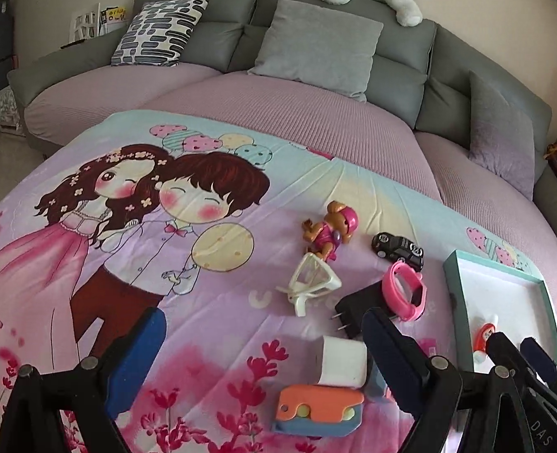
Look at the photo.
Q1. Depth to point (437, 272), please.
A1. 286 millimeters

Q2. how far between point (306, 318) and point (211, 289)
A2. 90 millimeters

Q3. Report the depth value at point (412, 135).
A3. 711 millimeters

